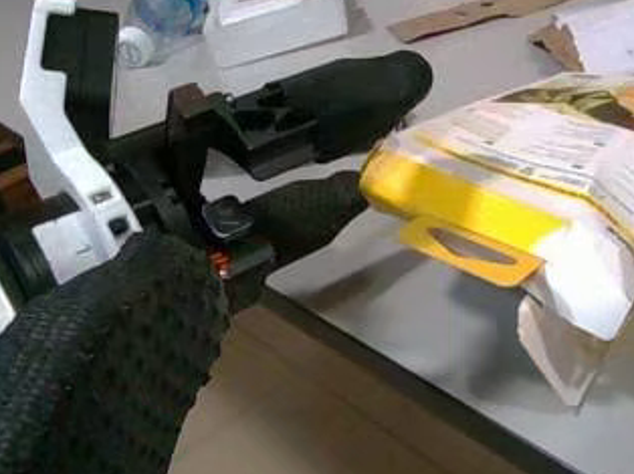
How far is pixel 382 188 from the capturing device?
0.285 metres

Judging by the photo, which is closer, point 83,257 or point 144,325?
point 144,325

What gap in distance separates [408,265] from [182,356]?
0.246 metres

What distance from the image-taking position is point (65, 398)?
2.84 inches

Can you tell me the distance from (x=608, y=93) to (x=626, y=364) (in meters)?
0.124

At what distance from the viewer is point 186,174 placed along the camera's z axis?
0.875ft

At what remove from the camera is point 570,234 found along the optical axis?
9.63 inches

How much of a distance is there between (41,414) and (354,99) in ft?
0.658

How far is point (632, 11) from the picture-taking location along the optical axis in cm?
44.5

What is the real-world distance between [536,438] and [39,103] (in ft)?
0.590

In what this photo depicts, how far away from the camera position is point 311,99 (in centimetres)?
25.7

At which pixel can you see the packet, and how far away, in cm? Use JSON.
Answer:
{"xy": [594, 160], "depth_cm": 27.9}

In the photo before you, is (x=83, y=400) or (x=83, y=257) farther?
(x=83, y=257)

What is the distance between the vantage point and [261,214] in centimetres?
28.5

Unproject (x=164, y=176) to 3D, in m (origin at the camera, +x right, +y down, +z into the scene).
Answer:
(-0.047, -0.019, 0.267)

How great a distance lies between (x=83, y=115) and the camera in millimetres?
267

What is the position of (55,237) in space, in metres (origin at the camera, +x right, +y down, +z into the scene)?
(-0.073, 0.000, 0.245)

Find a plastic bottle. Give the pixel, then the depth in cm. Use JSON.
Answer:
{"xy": [170, 3], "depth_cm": 66.9}

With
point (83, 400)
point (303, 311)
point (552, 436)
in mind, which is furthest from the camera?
point (303, 311)
